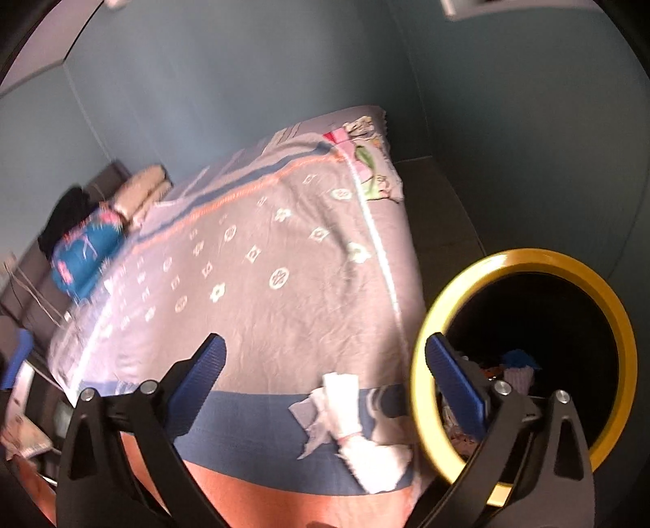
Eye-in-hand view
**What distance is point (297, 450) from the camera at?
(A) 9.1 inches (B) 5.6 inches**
A

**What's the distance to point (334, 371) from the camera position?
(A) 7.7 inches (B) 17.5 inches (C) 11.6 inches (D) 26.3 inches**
C

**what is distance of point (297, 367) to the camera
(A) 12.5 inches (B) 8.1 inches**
A

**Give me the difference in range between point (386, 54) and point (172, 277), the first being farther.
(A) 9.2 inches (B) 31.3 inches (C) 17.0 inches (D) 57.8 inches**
C

